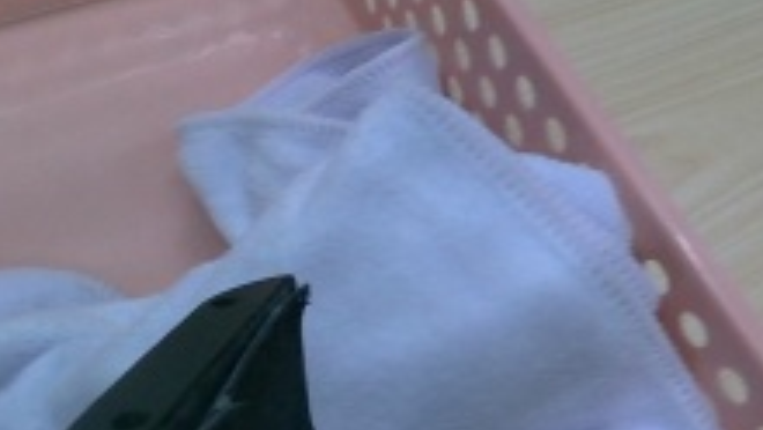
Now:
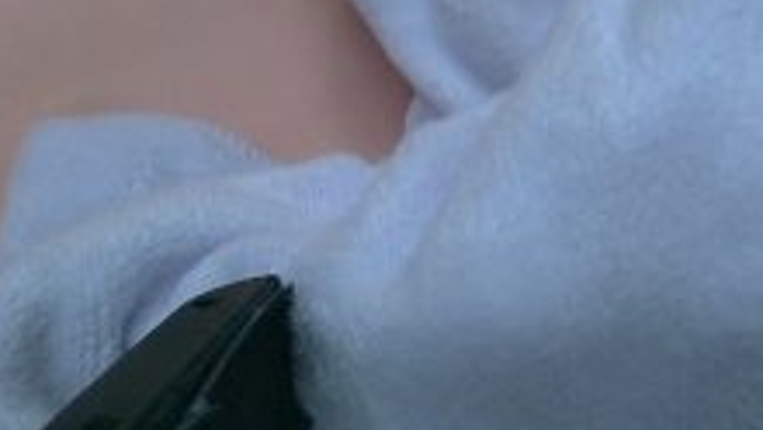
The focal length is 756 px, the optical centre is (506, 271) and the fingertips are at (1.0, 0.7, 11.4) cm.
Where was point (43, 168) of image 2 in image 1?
out of view
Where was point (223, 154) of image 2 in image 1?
[88, 293]
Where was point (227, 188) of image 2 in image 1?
[78, 312]
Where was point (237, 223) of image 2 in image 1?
[74, 332]
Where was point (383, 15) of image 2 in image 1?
[211, 197]
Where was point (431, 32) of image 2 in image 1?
[242, 208]
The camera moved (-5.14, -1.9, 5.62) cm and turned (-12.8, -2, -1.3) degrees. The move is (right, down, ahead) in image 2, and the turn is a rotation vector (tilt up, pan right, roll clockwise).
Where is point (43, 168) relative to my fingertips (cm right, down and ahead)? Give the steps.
In image 1: out of view, so can't triangulate
Depth ≈ 13.8 cm
Right of the camera = (x - centre x) × depth / focal length = (43 - 506) × 13.8 / 756 = -8.5 cm
Down from the camera = (y - centre y) × depth / focal length = (168 - 271) × 13.8 / 756 = -1.9 cm
Offset = (right, down, depth) - fingertips = (-8.5, -1.9, 13.8) - (1.0, 0.7, 11.4) = (-9.5, -2.6, 2.4) cm
Would the fingertips close on that exact spot? no
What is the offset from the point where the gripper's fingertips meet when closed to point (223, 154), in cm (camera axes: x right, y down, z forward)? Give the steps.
In image 1: (88, 293)
Lens distortion: small
Without the rotation = (88, 293) rotated by (12.8, 2, 1.3) degrees = (116, 114)
Shift in x = 116 - 223 = -107 px
Pixels from centre = 116 - 506 = -390 px
Depth = (focal length × move right - pixels from centre × move ahead) / shift = (756 × (-5.14) - (-390) × 5.62) / (-107) = (-3885.84 - (-2191.8)) / (-107) = -1694.04 / (-107) = 15.8 cm
Right of the camera = (x - centre x) × depth / focal length = (223 - 506) × 15.8 / 756 = -5.9 cm
Down from the camera = (y - centre y) × depth / focal length = (154 - 271) × 15.8 / 756 = -2.4 cm
Offset = (right, down, depth) - fingertips = (-5.9, -2.4, 15.8) - (1.0, 0.7, 11.4) = (-6.9, -3.1, 4.4) cm
Would the fingertips close on that exact spot? no
